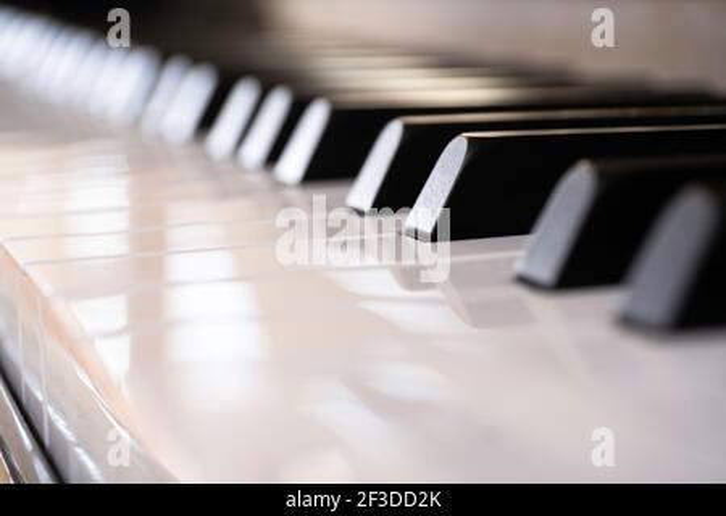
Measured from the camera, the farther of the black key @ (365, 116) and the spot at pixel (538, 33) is the spot at pixel (538, 33).
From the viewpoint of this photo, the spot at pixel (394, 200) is 26 centimetres away.
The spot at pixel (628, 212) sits 21 centimetres from the camera.
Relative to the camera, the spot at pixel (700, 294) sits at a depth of 19 centimetres.
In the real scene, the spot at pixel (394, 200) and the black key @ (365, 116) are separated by 4 centimetres, point to point.
